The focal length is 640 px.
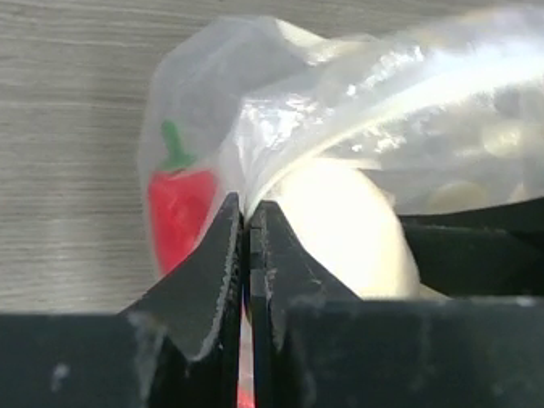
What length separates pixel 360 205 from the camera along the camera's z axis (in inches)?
8.24

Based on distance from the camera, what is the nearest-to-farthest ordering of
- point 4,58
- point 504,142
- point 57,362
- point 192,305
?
point 57,362, point 192,305, point 504,142, point 4,58

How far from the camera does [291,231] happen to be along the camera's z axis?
12.4 cm

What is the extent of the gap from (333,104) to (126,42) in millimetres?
230

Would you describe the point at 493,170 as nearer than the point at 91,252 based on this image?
Yes

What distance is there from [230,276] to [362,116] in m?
0.087

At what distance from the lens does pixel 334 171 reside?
203 mm

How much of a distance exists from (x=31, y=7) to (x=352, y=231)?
0.238 meters

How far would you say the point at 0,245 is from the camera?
33.5 cm

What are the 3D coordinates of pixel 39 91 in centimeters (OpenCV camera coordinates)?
(-12.8, -6.2, 34.2)

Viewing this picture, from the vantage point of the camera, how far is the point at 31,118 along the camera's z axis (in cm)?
34.0

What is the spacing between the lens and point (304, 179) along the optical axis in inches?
7.61

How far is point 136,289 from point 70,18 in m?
0.158

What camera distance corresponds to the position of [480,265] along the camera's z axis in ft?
0.781

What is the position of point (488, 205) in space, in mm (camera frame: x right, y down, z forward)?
(82, 0, 242)

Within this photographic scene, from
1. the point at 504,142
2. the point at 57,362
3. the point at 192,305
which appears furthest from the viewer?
the point at 504,142

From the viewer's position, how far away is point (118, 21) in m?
0.360

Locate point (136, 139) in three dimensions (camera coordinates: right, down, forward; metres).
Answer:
(-0.079, -0.038, 0.366)

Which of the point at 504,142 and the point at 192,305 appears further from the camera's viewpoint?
the point at 504,142

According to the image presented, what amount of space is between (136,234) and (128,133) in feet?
0.192

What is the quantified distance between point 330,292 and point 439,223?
0.152 metres

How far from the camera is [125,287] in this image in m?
0.364

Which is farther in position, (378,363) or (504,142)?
(504,142)
